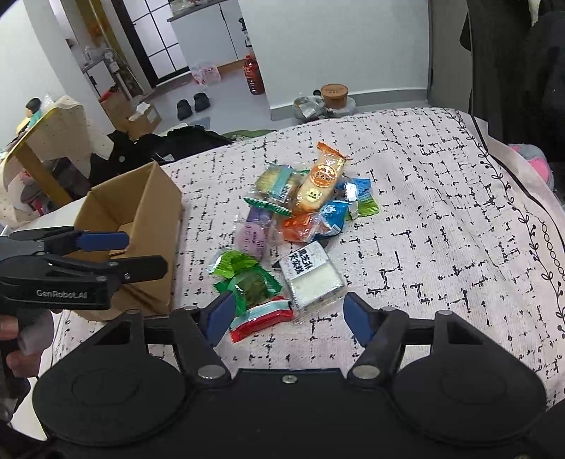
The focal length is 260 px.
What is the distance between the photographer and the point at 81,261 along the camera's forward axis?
0.130 m

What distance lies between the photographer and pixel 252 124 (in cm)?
142.4

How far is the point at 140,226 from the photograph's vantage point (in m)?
0.290

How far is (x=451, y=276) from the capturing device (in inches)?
9.36

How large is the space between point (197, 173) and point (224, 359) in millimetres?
336

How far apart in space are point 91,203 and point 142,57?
3088 millimetres

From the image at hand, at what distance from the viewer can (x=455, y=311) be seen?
220 millimetres

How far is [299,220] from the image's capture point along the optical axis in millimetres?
299

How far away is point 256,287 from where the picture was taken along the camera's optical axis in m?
0.268

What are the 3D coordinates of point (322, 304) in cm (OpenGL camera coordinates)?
(3.4, -7.4, -26.7)

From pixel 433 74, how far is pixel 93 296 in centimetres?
159.6

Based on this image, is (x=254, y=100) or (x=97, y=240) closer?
(x=97, y=240)

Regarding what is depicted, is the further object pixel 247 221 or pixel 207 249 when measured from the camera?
pixel 207 249

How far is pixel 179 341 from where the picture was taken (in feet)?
0.227

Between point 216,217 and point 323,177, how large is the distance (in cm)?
17.3

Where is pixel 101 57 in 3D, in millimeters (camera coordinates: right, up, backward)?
(-2037, 1907, -1813)

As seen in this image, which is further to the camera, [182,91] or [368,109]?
[182,91]
